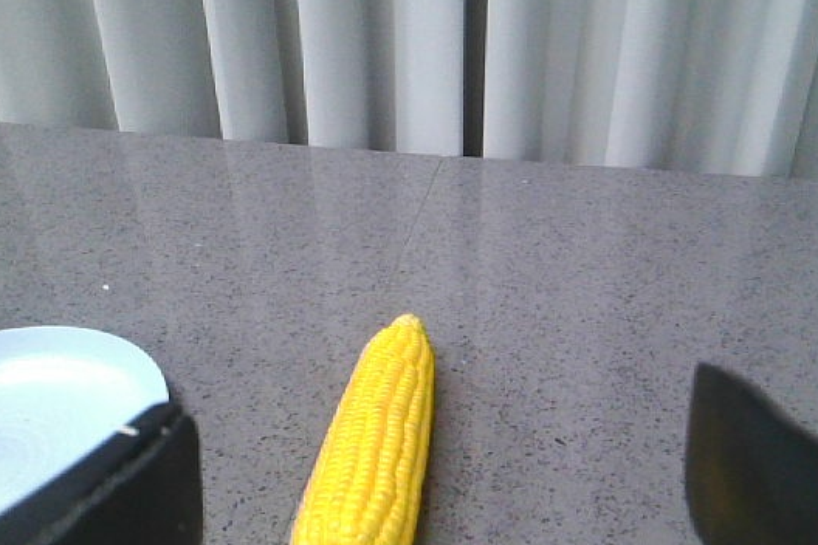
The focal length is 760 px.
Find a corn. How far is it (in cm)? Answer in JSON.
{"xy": [357, 514], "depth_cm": 30.7}
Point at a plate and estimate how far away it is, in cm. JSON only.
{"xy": [33, 395], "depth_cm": 43.1}
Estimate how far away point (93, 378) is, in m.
0.437
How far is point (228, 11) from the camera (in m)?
0.708
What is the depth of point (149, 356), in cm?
46.5
